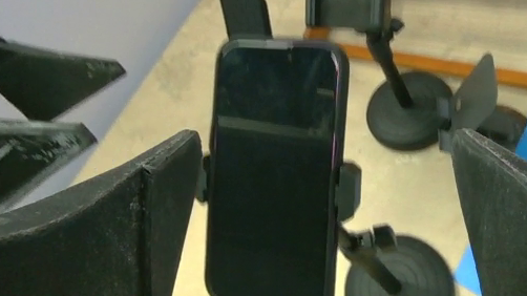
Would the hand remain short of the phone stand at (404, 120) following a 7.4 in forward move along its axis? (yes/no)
Yes.
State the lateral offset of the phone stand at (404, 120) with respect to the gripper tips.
Right: 91 mm.
